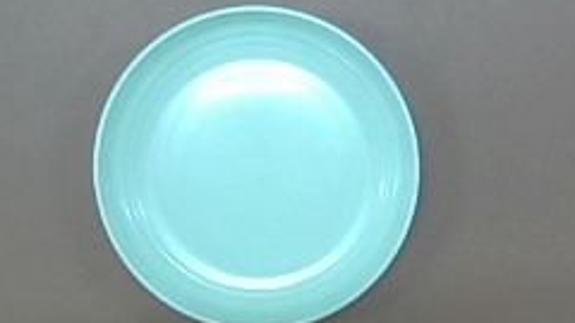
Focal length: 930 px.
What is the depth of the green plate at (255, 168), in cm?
56.5
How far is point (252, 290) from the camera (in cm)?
58.4
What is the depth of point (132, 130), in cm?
56.8
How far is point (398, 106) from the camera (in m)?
0.558
